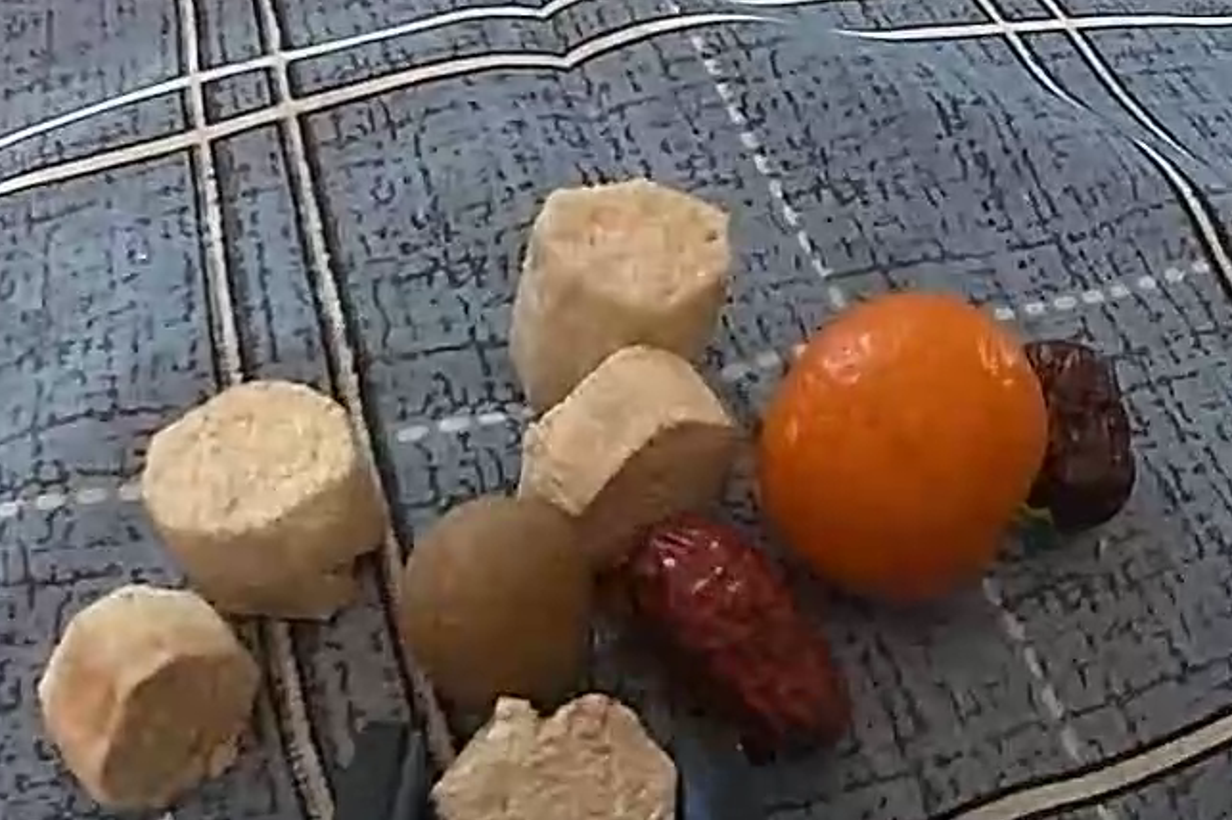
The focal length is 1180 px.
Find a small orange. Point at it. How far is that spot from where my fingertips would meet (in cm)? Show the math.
Where the fingertips would meet: pixel (535, 774), depth ≈ 13.1 cm
Small orange: pixel (897, 453), depth ≈ 11.8 cm
Forward = object depth - fingertip depth = 11.8 - 13.1 = -1.3 cm
Right of the fingertips ≈ 3.8 cm
Down from the fingertips ≈ -3.6 cm
Distance = sqrt(forward^2 + right^2 + down^2) = sqrt((-1.3)^2 + 3.8^2 + (-3.6)^2) = 5.4 cm
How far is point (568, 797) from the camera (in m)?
0.11
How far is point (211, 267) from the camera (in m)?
0.17
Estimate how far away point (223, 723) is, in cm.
12.4
